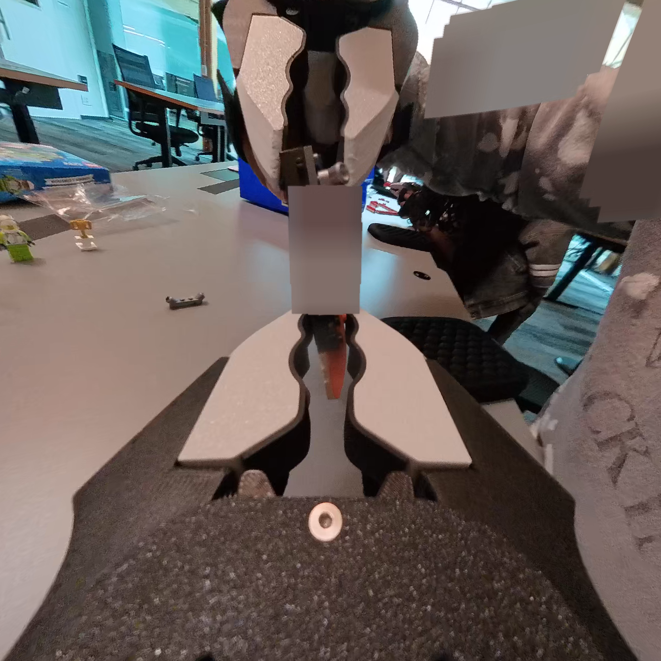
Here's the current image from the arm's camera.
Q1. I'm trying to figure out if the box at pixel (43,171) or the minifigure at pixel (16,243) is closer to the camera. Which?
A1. The minifigure

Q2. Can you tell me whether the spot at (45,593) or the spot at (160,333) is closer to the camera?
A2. The spot at (45,593)

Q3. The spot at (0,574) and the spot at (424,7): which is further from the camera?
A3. The spot at (424,7)

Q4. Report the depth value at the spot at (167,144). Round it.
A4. 270 centimetres

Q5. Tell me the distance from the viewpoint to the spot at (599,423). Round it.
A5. 19 centimetres

